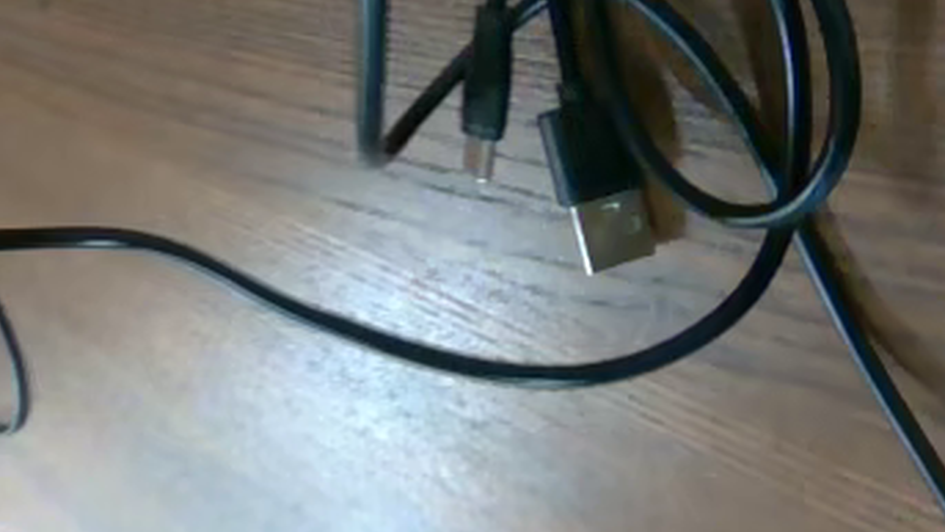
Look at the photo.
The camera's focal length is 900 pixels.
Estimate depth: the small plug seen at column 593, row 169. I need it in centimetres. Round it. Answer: Approximately 15 cm.
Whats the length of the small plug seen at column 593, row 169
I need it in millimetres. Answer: Approximately 32 mm.
